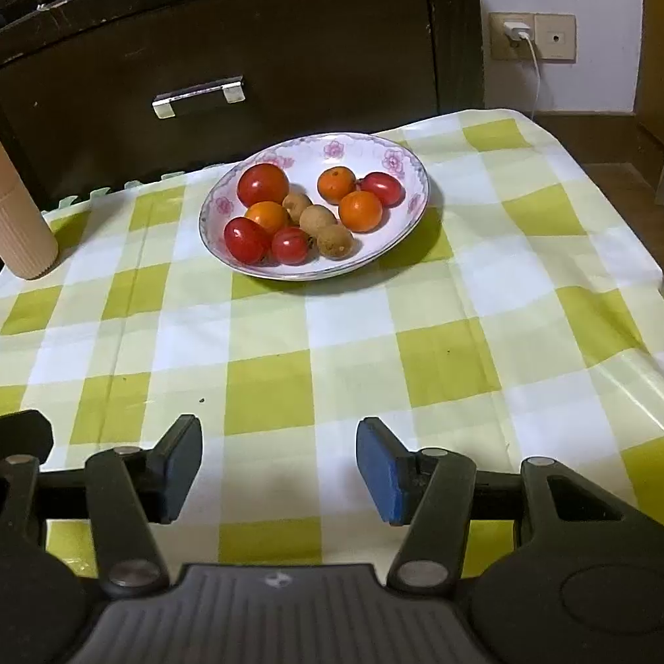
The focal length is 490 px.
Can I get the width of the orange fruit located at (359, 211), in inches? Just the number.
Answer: 1.3
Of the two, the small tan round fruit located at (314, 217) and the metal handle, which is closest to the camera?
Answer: small tan round fruit
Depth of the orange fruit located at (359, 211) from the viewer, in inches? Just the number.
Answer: 14.0
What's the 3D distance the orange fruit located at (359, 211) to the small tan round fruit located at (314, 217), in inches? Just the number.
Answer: 1.3
